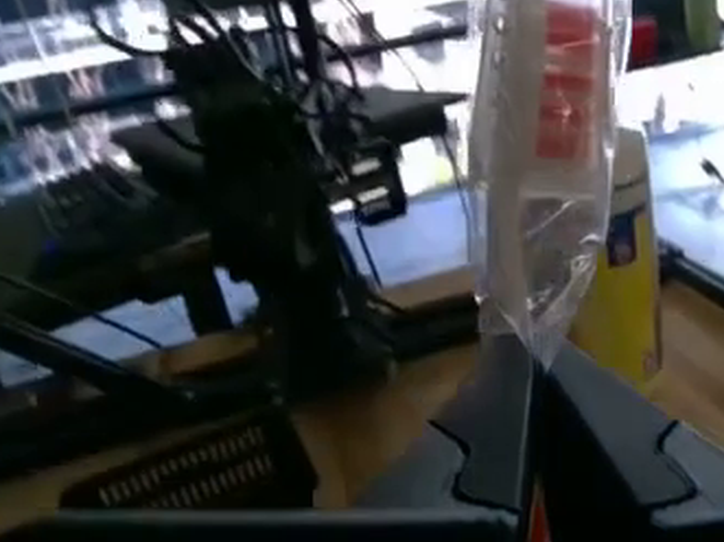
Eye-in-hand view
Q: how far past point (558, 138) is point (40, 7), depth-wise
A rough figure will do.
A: Roughly 3.0 metres.
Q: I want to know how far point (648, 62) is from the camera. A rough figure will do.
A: Point (648, 62) sits about 2.1 metres away.
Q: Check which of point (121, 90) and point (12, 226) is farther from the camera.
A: Point (121, 90) is further away.
